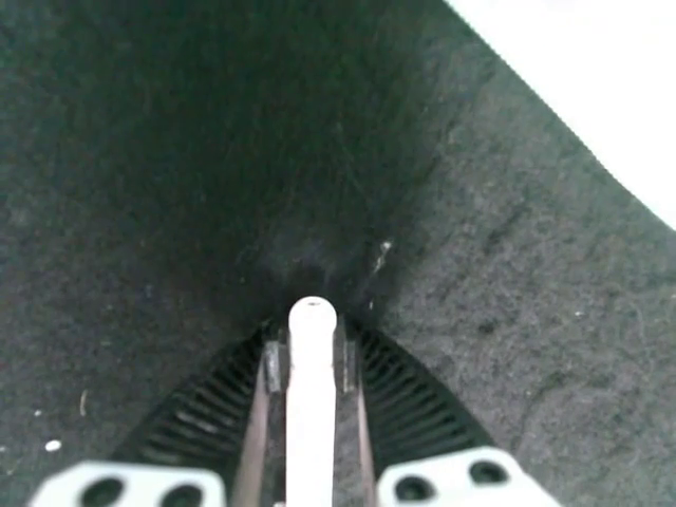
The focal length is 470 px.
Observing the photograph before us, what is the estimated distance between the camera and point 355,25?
0.112 m

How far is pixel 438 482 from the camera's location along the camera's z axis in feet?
0.252

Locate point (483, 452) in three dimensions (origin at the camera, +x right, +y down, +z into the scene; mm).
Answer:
(23, 35, 84)

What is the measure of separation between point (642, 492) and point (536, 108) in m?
0.125

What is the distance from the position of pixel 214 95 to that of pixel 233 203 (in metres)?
0.027

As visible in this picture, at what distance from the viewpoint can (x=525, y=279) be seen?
12.7cm

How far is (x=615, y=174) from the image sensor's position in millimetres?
122

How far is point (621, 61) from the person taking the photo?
116mm

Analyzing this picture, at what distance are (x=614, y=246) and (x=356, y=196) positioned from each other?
7.0cm

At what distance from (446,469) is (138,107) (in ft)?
0.352

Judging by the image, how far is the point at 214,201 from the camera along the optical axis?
4.96 inches

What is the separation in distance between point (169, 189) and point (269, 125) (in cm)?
3.2

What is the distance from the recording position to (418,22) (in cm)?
11.2

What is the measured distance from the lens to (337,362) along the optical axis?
5.03 inches

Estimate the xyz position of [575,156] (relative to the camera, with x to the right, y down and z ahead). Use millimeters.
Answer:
(57, -24, 120)

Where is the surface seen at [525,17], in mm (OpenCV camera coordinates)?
(41, -56, 112)

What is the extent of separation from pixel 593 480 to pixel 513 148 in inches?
4.12

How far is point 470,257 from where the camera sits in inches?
4.96
